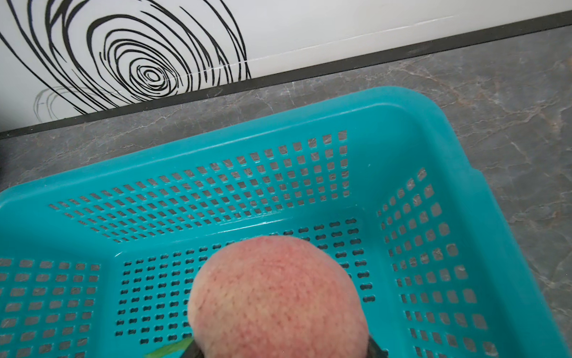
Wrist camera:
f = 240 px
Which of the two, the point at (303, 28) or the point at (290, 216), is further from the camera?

The point at (303, 28)

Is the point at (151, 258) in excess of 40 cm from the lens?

No

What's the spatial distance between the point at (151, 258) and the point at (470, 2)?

44.7 cm

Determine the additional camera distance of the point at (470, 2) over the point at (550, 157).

6.8 cm

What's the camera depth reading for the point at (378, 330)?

18.8 cm

